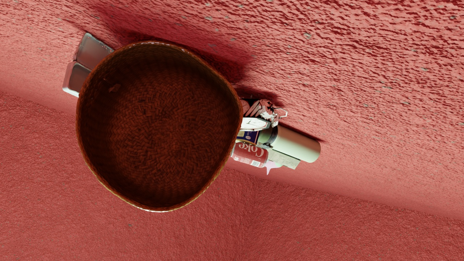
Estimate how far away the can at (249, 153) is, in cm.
92.4
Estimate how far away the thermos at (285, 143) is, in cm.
102.8
